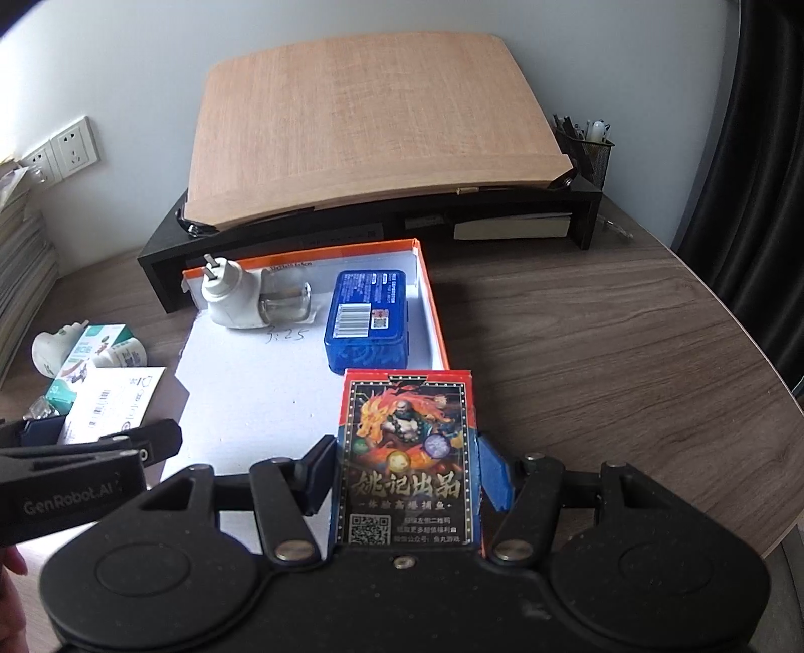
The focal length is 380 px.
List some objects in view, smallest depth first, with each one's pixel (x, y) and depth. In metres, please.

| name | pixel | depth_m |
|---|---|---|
| blue plastic box | [367, 328] | 0.263 |
| white shallow cardboard box | [256, 395] | 0.266 |
| white plastic bottle | [129, 352] | 0.267 |
| white plug-in device | [231, 293] | 0.274 |
| white plastic bottle | [234, 298] | 0.278 |
| black monitor stand | [171, 250] | 0.298 |
| wooden reading board | [327, 123] | 0.319 |
| paper stack | [544, 224] | 0.386 |
| black mesh pen holder | [591, 158] | 0.437 |

